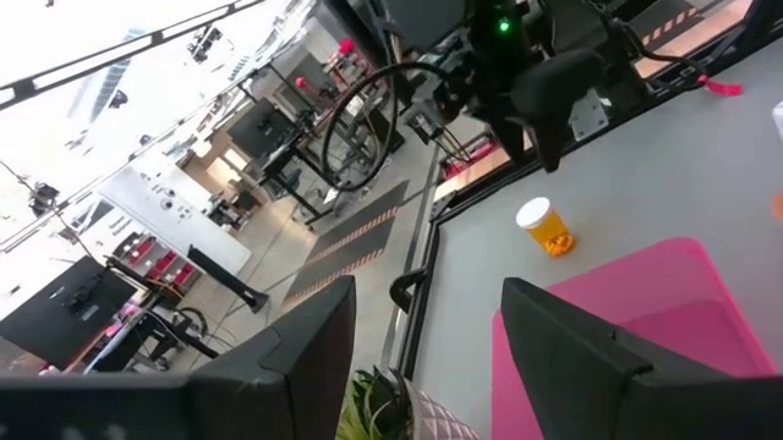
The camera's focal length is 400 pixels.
1. Tell me if the white cap @ [534, 213] is further right than the fingers. Answer yes or no.
Yes.
2. Depth to the white cap @ [534, 213], please. Answer in cm.
47
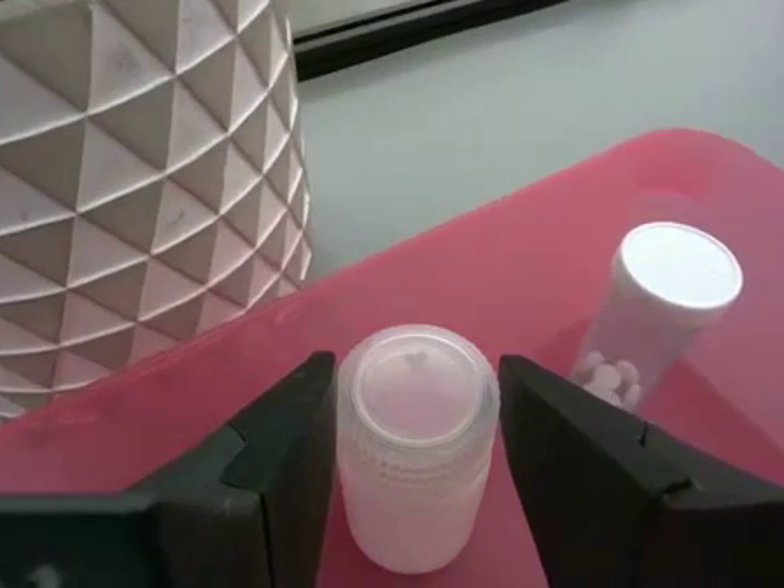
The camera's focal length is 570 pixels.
3. Depth to the cap @ [417, 387], please. Answer in cm.
11
